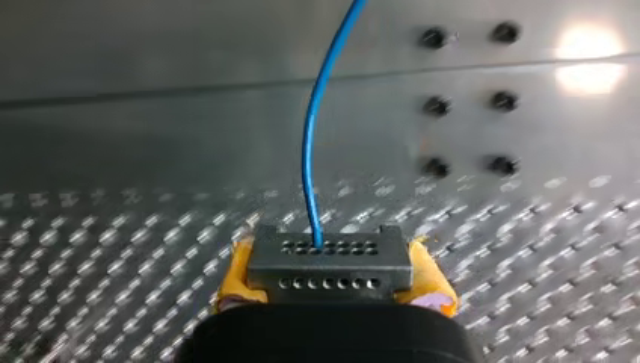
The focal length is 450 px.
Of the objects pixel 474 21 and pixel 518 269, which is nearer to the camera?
pixel 474 21

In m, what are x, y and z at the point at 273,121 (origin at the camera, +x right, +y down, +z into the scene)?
(-0.024, -0.036, 0.228)

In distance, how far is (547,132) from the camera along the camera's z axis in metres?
0.21

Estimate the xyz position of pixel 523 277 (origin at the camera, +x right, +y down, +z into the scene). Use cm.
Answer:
(10.3, 4.3, 23.5)

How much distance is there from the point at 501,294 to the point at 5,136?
0.28 m

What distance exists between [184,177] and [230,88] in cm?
5.5

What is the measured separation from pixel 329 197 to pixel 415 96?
6.6 cm

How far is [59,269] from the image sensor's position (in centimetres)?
27.8

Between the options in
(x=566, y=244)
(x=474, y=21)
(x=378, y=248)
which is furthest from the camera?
(x=566, y=244)

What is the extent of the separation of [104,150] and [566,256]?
0.25m

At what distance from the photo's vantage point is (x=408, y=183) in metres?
0.23

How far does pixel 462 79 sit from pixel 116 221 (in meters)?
0.20

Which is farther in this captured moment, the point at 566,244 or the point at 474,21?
the point at 566,244

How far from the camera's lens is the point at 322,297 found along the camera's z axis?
4.37 inches

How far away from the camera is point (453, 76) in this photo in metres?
0.21

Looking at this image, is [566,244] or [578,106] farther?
[566,244]

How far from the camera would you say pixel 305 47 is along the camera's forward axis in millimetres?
215

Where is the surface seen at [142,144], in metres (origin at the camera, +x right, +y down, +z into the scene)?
(-0.096, -0.027, 0.243)

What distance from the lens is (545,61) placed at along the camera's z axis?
202mm

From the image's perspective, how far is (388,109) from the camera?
218 mm

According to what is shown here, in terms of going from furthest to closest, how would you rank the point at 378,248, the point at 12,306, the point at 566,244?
the point at 12,306 > the point at 566,244 > the point at 378,248

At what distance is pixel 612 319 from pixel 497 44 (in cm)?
15.3

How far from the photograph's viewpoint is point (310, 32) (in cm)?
21.3
